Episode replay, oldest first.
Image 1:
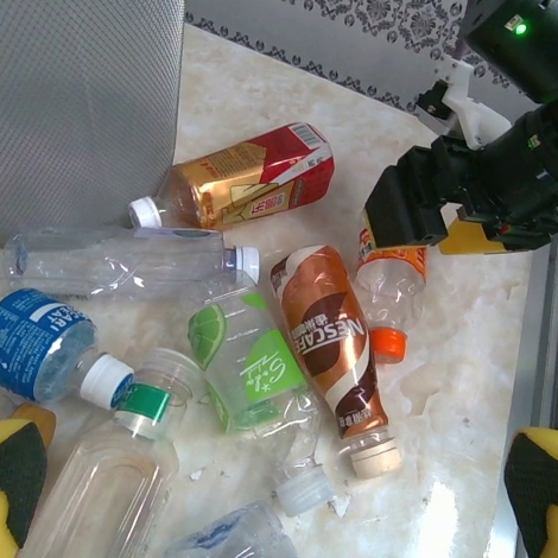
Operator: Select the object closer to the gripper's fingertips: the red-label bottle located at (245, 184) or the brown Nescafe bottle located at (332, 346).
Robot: brown Nescafe bottle
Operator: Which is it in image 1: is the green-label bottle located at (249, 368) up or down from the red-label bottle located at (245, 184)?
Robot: down
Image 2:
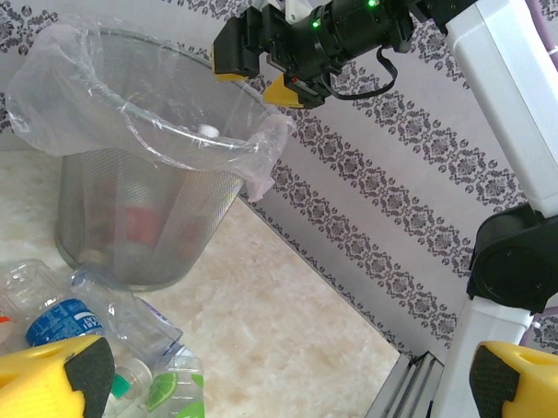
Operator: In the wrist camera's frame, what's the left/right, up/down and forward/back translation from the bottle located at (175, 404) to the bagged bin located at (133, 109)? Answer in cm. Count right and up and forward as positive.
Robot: [-2.8, 29.5, -3.5]
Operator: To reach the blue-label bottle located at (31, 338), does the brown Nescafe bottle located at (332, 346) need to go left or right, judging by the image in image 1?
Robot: left
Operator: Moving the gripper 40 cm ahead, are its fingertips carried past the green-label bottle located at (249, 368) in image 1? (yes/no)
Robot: Yes
